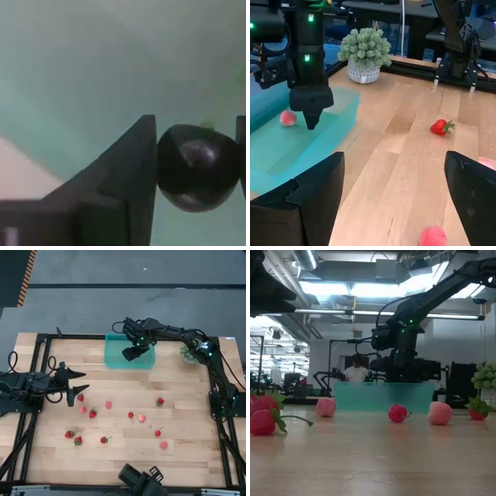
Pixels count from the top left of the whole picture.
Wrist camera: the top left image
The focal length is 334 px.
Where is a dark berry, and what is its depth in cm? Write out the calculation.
Pixel: (195, 166)
Edges: (199, 126), (199, 211)
Apparent size = 211 - 126 = 85 px
Physical size ≈ 2.5 cm
Distance = focal length * physical size / apparent size = 334 * 2.5 / 85 = 9.8 cm
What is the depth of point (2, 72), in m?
0.13
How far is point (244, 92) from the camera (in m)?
0.12
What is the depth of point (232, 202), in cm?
13.7
